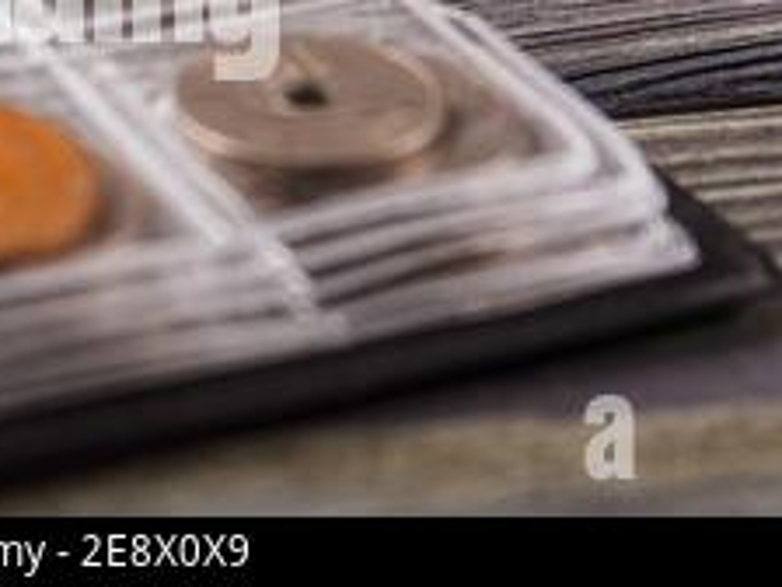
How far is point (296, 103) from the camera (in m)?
0.333
